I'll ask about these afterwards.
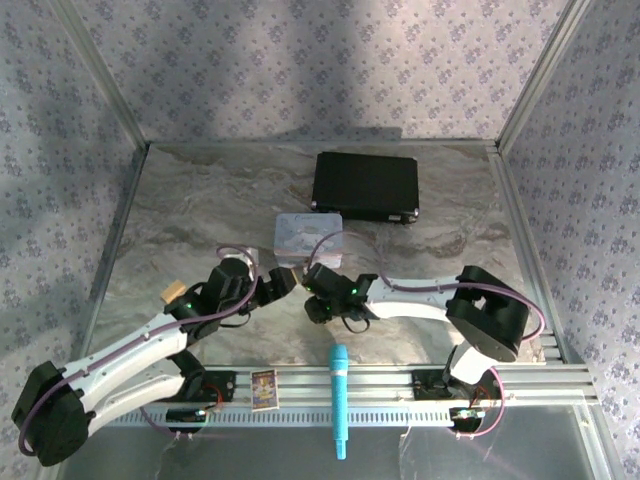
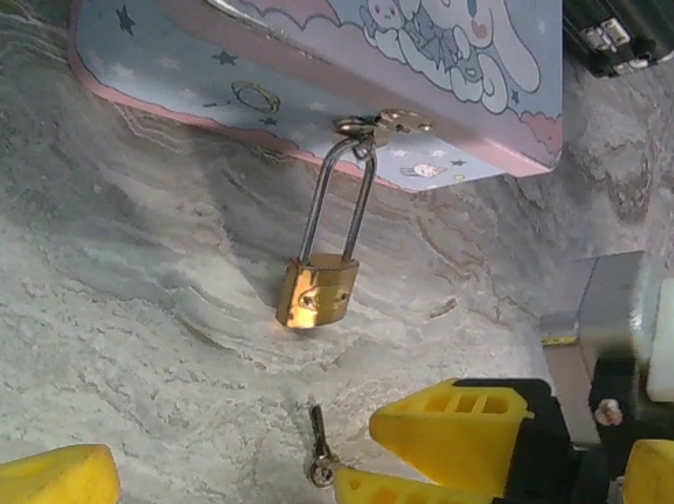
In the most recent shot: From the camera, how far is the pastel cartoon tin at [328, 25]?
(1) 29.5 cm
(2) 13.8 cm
2
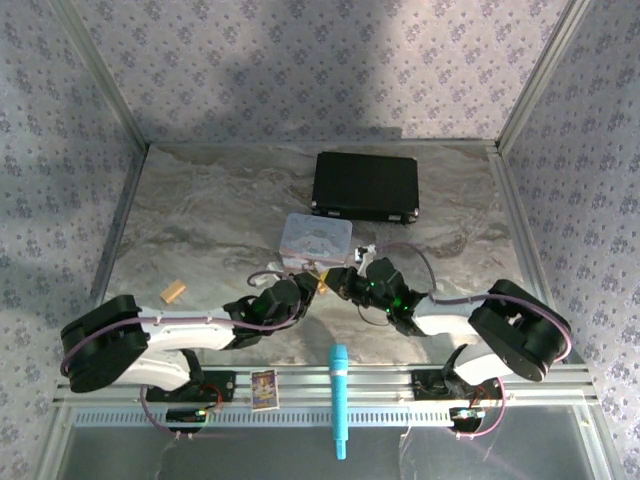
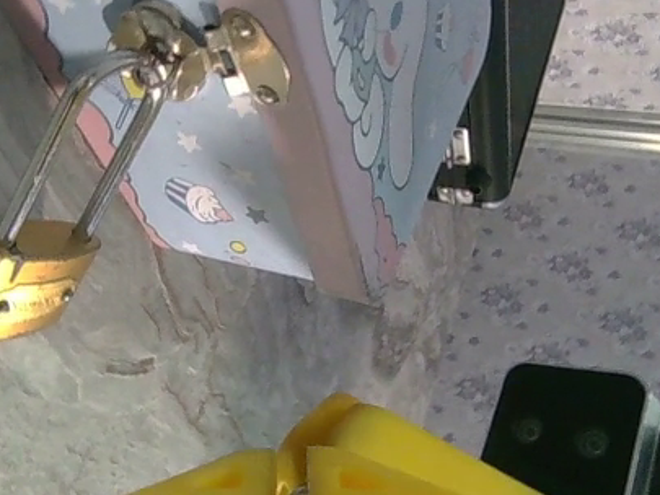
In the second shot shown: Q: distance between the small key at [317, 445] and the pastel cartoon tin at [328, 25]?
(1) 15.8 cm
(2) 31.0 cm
1
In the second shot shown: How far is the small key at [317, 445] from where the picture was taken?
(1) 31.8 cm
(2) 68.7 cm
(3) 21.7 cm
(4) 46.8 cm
3
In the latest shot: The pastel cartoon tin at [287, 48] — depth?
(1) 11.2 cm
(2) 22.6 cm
1
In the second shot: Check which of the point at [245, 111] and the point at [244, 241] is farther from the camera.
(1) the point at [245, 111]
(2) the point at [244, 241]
2
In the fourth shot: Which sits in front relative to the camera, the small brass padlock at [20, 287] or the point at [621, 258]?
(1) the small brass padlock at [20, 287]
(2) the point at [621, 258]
1
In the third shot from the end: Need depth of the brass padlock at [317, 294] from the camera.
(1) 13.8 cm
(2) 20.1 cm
2
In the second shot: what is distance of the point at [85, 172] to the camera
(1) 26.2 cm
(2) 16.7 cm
2
